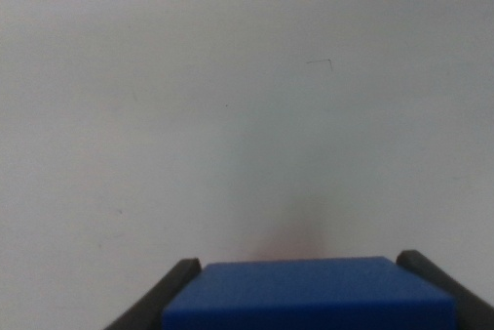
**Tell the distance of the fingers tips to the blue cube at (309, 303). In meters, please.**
0.027 meters

